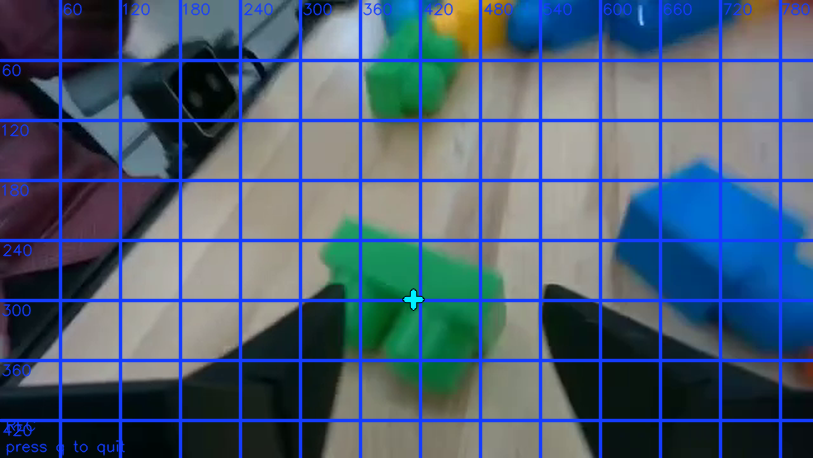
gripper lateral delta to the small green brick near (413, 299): Left 0.4 in
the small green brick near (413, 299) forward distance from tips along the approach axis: 0.9 in
